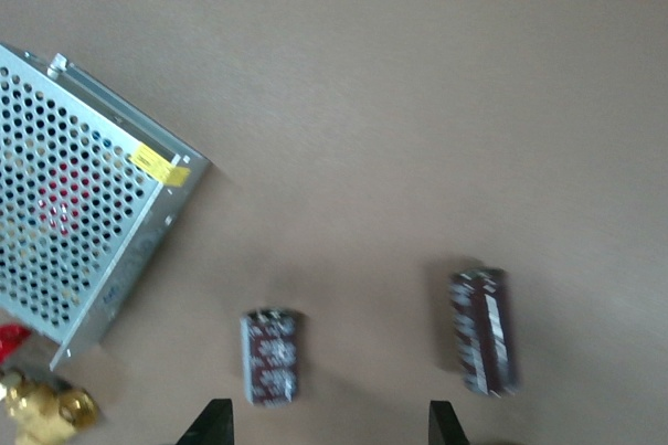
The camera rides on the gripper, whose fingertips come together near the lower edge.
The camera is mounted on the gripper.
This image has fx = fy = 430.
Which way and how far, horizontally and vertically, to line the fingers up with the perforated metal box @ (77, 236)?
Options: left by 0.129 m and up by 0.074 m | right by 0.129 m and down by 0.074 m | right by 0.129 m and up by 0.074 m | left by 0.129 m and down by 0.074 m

left by 0.129 m and up by 0.074 m

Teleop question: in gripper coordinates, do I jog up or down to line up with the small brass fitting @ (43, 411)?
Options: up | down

down

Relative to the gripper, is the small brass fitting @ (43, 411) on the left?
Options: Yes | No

Yes

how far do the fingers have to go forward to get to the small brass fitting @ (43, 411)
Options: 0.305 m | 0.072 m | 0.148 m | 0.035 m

0.072 m

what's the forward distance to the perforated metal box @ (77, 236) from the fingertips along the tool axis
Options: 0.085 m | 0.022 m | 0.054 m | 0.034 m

0.054 m

